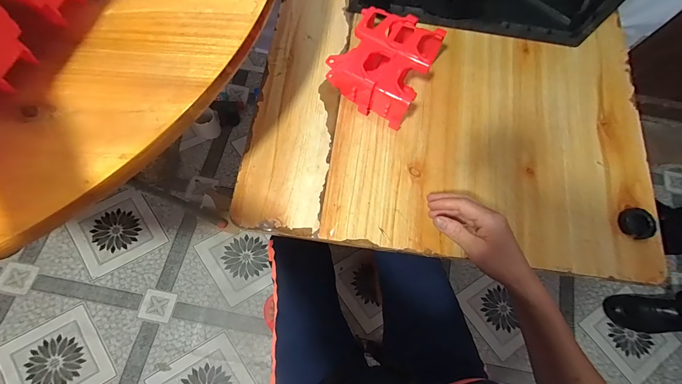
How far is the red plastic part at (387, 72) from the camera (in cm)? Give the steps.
Opposite edges: (412, 15), (360, 112)
Real size ≈ 17.6 cm
Size in the image = √((412 - 360)² + (112 - 15)²) = 110 px
Focal length ≈ 310 px
Distance from the camera = focal length × real size / size in the image = 310 × 17.6 / 110 = 49.6 cm
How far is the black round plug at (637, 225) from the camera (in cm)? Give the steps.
Opposite edges: (617, 223), (656, 223)
Real size ≈ 6.0 cm
Size in the image = 656 - 617 = 39 px
Distance from the camera = focal length × real size / size in the image = 310 × 6.0 / 39 = 47.7 cm
